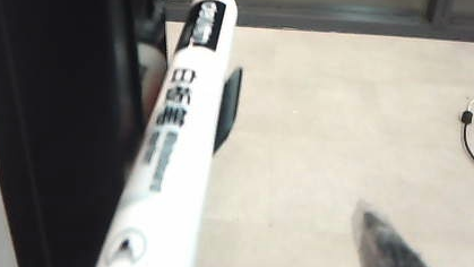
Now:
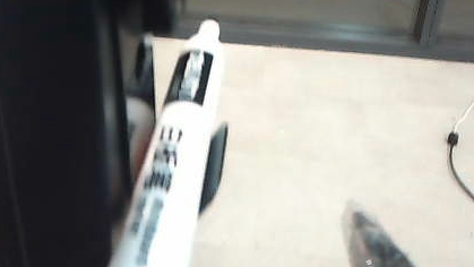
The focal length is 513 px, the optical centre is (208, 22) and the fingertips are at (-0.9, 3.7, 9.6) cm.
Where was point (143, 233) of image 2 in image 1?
[156, 163]
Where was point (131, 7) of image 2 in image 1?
out of view
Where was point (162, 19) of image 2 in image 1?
out of view
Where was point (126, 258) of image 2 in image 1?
[139, 185]
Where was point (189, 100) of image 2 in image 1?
[201, 45]
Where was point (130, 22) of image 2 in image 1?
out of view
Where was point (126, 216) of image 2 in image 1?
[138, 152]
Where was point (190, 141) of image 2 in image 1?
[204, 82]
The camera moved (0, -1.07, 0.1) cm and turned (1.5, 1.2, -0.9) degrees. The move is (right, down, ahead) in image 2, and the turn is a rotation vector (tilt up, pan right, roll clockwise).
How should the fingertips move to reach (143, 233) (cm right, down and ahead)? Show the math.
Same point in image 1: (156, 163)
Lens distortion: small
Corrected for the turn = (156, 163) rotated by (-1.5, -1.2, 0.9) degrees = (142, 177)
Shift in y = 177 - 233 = -56 px
Pixels from centre = 177 - 22 = 155 px
Depth = (focal length * move down - pixels from centre * move ahead) / shift = (513 * (-1.07) - 155 * 0.1) / (-56) = (-548.91 - 15.5) / (-56) = -564.41 / (-56) = 10.1 cm
Right of the camera = (x - centre x) * depth / focal length = (143 - 208) * 10.1 / 513 = -1.3 cm
Down from the camera = (y - centre y) * depth / focal length = (233 - 22) * 10.1 / 513 = 4.2 cm
Offset = (right, down, depth) - fingertips = (-1.3, 4.2, 10.1) - (-0.9, 3.7, 9.6) = (-0.4, 0.5, 0.5) cm
Is that point where the fingertips would close? yes
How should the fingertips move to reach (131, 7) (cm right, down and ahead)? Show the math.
Same point in image 1: out of view, so can't triangulate
Estimated depth ≈ 9.2 cm
Right of the camera = (x - centre x) * depth / focal length = (131 - 208) * 9.2 / 513 = -1.4 cm
Down from the camera = (y - centre y) * depth / focal length = (7 - 22) * 9.2 / 513 = -0.3 cm
Offset = (right, down, depth) - fingertips = (-1.4, -0.3, 9.2) - (-0.9, 3.7, 9.6) = (-0.5, -4.0, -0.4) cm
Is that point where the fingertips would close? no
